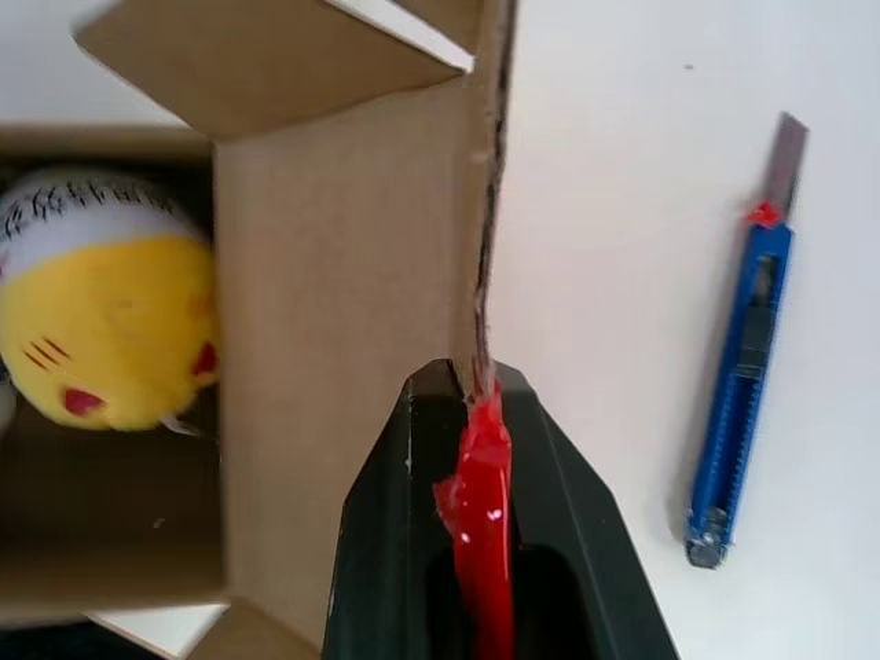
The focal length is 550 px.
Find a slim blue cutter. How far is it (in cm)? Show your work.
Location: (744, 362)
Endpoints: (700, 566), (793, 118)
Size in pixels = sqrt((793 - 700)**2 + (566 - 118)**2) = 458 px
Actual size ~ 17.1 cm
Depth = focal length * actual size / size in pixels = 550 * 17.1 / 458 = 20.5 cm
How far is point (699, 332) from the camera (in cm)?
20.8
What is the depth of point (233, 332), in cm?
17.0
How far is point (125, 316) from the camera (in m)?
0.15
